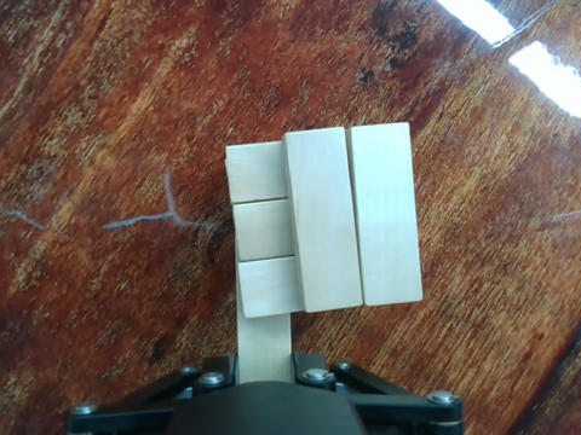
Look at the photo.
For the point at <286, 149> versus the point at <124, 300>, closer to the camera is the point at <286, 149>.
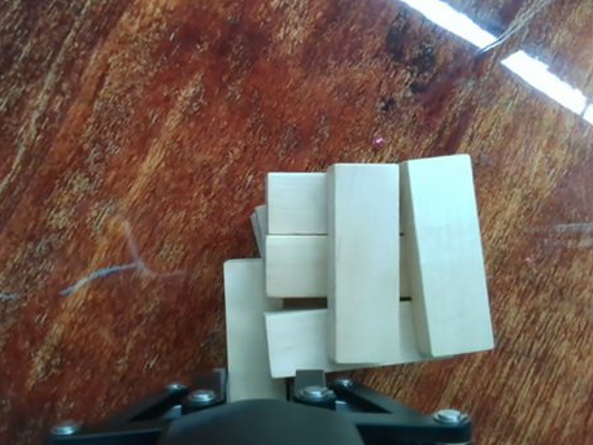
For the point at <300, 266> versus the point at <101, 13>, closer to the camera is the point at <300, 266>.
